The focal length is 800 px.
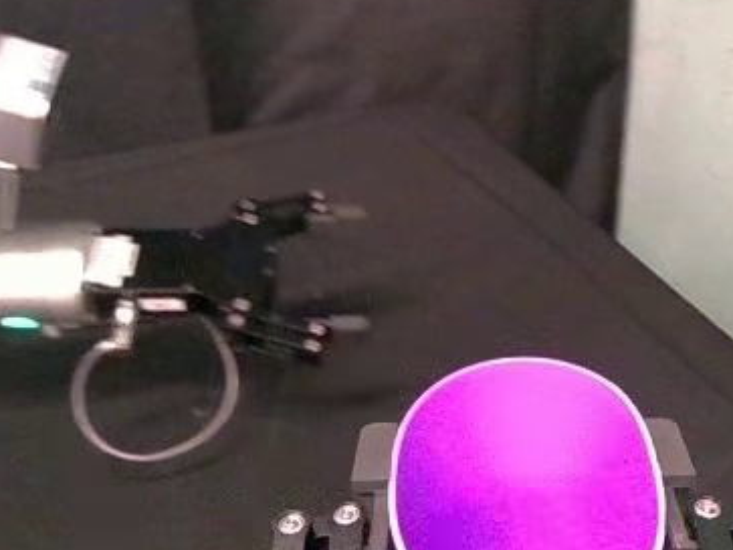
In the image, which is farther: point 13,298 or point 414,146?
point 414,146

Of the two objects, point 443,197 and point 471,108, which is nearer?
point 443,197

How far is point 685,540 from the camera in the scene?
0.137m

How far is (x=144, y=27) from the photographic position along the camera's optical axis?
0.801 m

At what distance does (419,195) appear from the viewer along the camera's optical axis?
74.1 cm

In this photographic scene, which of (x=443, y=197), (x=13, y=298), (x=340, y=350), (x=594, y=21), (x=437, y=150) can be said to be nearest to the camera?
(x=13, y=298)

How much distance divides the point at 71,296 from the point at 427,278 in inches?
11.01

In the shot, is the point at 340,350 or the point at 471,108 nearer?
the point at 340,350

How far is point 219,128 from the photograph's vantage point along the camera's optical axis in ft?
2.917

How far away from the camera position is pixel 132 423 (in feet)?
1.713

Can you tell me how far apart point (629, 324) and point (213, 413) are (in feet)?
0.962

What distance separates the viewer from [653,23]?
95.2 cm

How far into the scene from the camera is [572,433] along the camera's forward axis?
0.162 meters

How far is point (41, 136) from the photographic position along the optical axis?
349 mm

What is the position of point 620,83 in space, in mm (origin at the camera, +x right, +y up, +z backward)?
(342, 257, -1022)

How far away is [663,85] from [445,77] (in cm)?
29.2

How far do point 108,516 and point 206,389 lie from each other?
10.2cm

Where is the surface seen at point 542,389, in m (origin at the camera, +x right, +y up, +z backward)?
(0.036, -0.023, -0.161)

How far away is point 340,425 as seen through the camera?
510 mm

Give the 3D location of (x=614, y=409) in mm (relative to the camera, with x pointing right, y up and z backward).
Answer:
(48, -26, -153)

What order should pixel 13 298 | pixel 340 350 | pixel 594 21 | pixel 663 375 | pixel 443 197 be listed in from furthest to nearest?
1. pixel 594 21
2. pixel 443 197
3. pixel 340 350
4. pixel 663 375
5. pixel 13 298

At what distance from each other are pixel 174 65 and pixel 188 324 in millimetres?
349

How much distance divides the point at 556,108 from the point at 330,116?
0.986 feet
